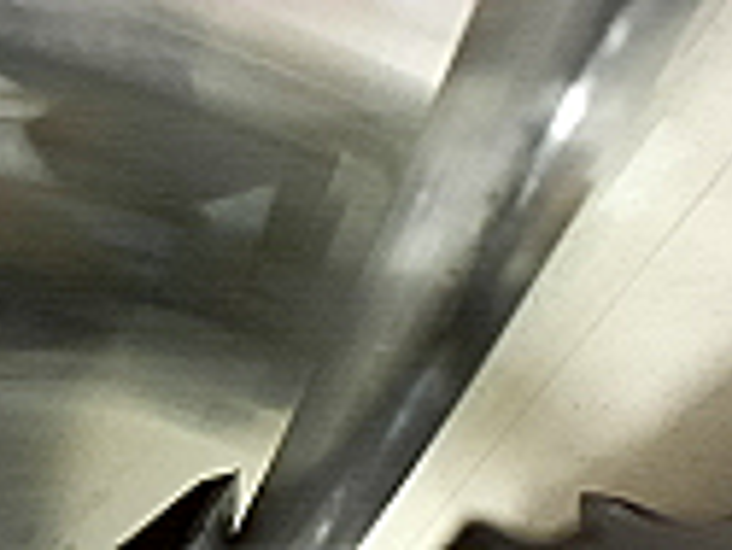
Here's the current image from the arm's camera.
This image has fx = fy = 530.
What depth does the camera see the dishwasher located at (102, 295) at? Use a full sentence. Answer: The dishwasher located at (102, 295) lies at roughly 0.186 m from the camera.
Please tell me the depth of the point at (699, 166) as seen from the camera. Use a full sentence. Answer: In camera coordinates, the point at (699, 166) has a depth of 0.721 m.
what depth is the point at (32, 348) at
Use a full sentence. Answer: The estimated depth of the point at (32, 348) from the camera is 0.184 m.
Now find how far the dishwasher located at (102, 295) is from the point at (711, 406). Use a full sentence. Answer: Measured in 3D, the distance from the point at (711, 406) to the dishwasher located at (102, 295) is 0.824 m.
